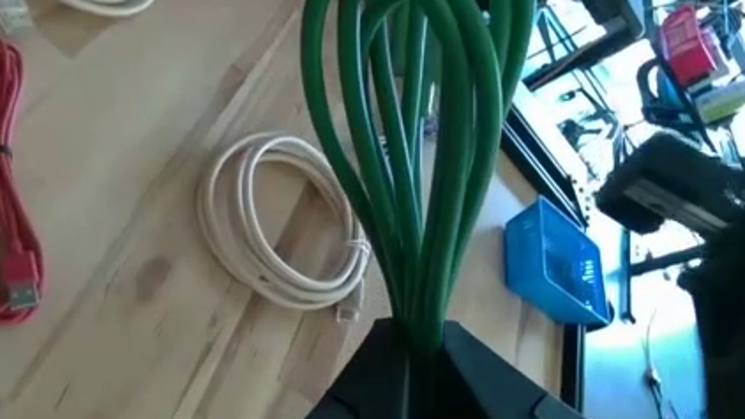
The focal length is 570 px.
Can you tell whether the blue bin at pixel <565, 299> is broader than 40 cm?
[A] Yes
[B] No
B
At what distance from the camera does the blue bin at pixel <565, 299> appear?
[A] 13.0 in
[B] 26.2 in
B
